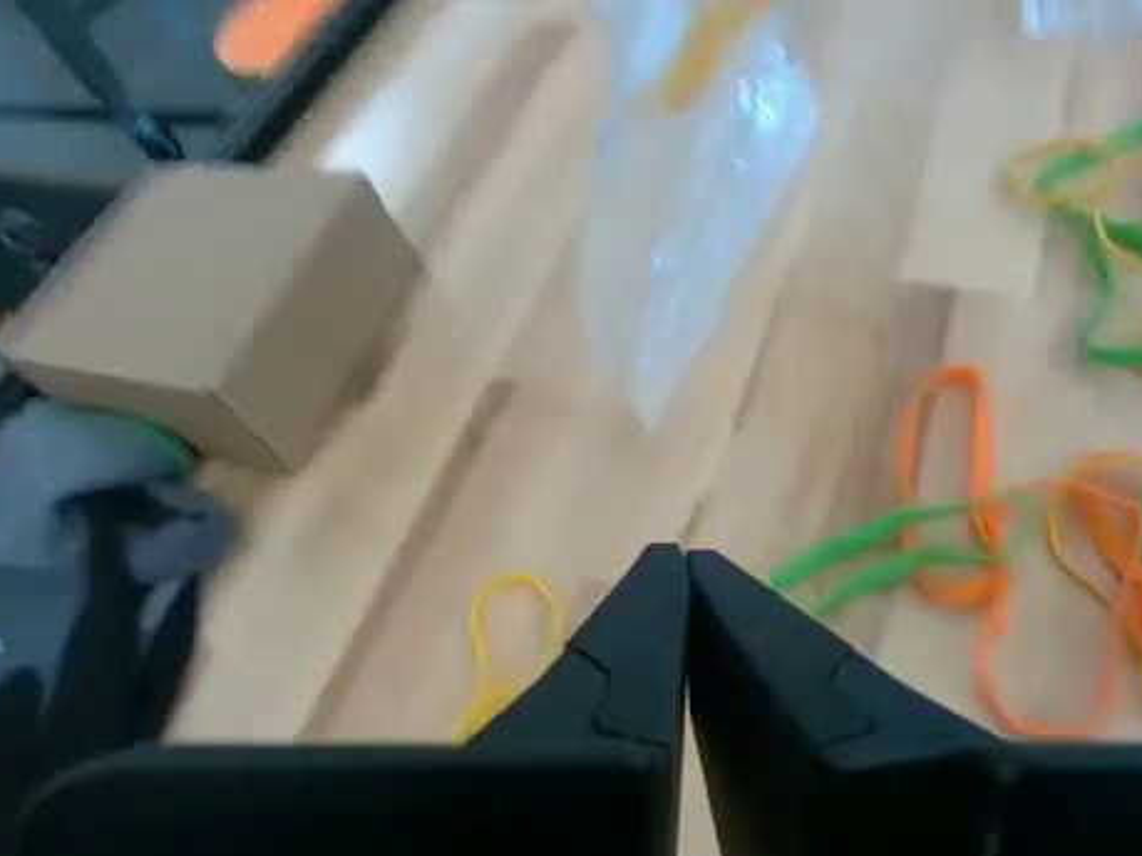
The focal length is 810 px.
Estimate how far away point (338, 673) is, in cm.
24.2
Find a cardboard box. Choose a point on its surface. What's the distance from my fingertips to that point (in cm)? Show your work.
Where the fingertips would meet: at (690, 593), depth ≈ 11.0 cm
Cardboard box: at (204, 321), depth ≈ 26.6 cm
Ahead = object depth - fingertip depth = 26.6 - 11.0 = 15.6 cm
Right of the fingertips ≈ -14.7 cm
Down from the fingertips ≈ -6.3 cm
Distance = sqrt(ahead^2 + right^2 + down^2) = sqrt(15.6^2 + (-14.7)^2 + (-6.3)^2) = 22.3 cm
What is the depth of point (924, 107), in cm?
32.3
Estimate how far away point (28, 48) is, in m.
2.686
